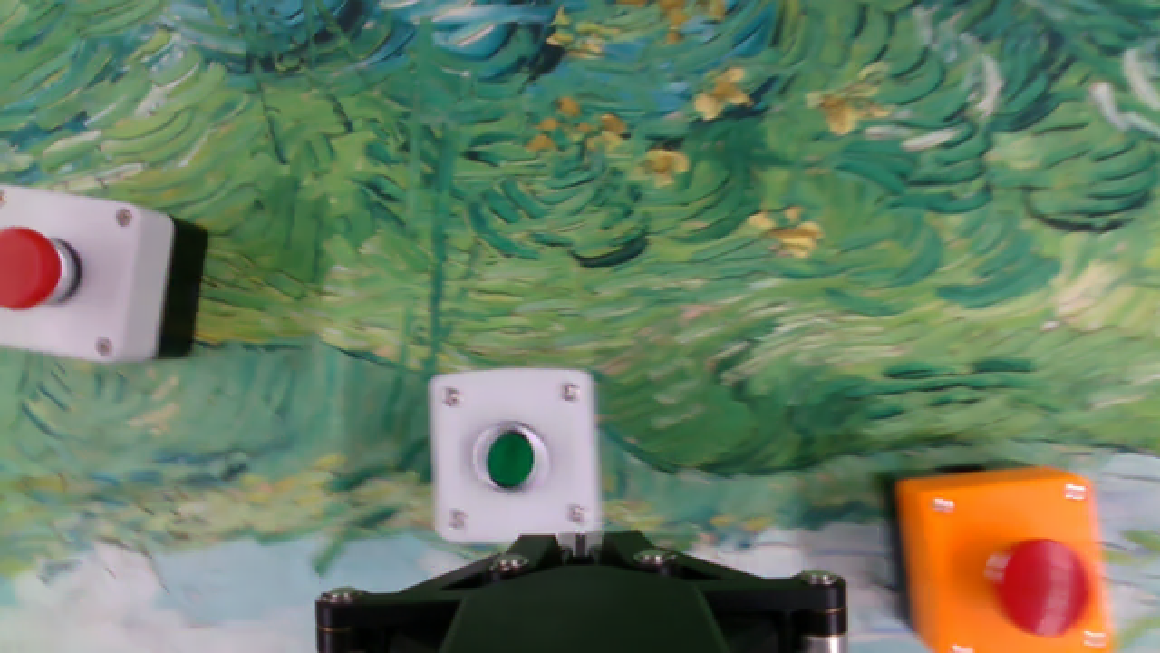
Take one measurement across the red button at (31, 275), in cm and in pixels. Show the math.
Physical size ≈ 3.2 cm
Edge pixels: (31, 231), (31, 307)
Apparent size = 307 - 231 = 76 px
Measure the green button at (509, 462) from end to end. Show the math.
Physical size ≈ 2.4 cm
Edge pixels: (501, 487), (519, 433)
Apparent size = √((519 - 501)² + (487 - 433)²) = 57 px
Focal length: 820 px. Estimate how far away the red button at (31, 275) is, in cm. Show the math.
Depth = focal length × physical size / apparent size = 820 × 3.2 / 76 = 34.5 cm
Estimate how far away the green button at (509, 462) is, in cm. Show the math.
Depth = focal length × physical size / apparent size = 820 × 2.4 / 57 = 34.5 cm
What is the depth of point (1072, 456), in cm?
42.4
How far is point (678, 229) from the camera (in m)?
0.433
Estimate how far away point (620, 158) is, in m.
0.435
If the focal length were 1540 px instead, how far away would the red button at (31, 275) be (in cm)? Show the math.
Depth = focal length × physical size / apparent size = 1540 × 3.2 / 76 = 64.8 cm
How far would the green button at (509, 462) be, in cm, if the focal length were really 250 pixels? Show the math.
Depth = focal length × physical size / apparent size = 250 × 2.4 / 57 = 10.5 cm
